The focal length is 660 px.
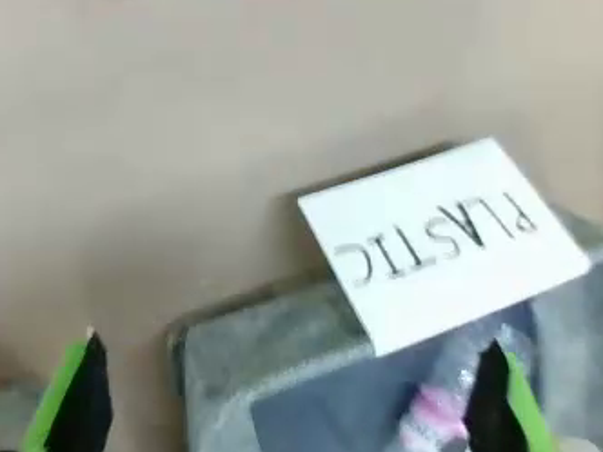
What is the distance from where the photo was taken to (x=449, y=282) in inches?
12.33

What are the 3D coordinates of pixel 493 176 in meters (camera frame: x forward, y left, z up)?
(0.356, -0.107, 0.026)

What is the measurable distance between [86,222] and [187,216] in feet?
0.18

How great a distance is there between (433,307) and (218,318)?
0.415 feet

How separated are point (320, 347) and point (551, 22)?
0.28 meters

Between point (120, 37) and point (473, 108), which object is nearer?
point (120, 37)

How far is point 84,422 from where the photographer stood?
124 millimetres

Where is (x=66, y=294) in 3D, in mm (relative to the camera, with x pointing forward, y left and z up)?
(339, 126, -38)

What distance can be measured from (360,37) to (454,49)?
66mm

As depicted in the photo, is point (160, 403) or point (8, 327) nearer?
point (8, 327)

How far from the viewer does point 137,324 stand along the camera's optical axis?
13.94 inches

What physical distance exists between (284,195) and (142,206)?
0.08 m

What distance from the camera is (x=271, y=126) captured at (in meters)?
0.36

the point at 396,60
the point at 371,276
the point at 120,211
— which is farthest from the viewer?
the point at 396,60

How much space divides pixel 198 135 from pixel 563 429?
0.34m

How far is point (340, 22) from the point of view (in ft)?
1.21

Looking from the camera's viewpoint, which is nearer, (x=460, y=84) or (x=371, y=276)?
(x=371, y=276)

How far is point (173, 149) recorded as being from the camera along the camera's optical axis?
1.143 feet

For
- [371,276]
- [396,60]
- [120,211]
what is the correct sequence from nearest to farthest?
[371,276] < [120,211] < [396,60]

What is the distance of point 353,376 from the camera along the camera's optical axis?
0.39 metres

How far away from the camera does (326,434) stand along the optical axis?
0.40 m

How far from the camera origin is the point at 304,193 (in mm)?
376

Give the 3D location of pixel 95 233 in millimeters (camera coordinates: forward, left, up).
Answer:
(340, 109, -4)
